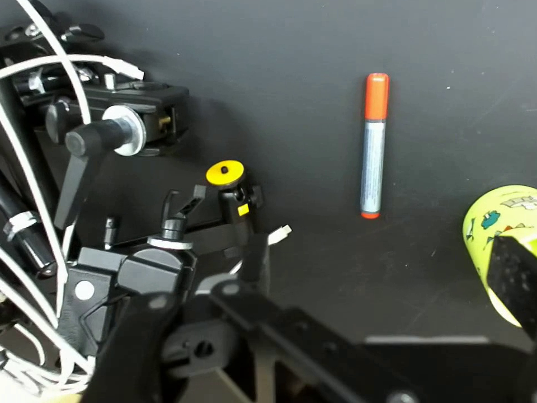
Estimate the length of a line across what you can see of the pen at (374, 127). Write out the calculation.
Actual span ≈ 13.1 cm
Opposite edges: (369, 219), (378, 72)
Apparent span = sqrt((378 - 369)^2 + (219 - 72)^2) = 147 px
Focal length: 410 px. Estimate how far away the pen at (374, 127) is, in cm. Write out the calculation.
Distance = focal length * actual span / apparent span = 410 * 13.1 / 147 = 36.5 cm
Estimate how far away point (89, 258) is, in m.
0.322
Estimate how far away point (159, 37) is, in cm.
36.4
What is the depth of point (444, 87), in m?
0.348
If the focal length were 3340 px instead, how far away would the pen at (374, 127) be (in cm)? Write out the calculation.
Distance = focal length * actual span / apparent span = 3340 * 13.1 / 147 = 297.6 cm
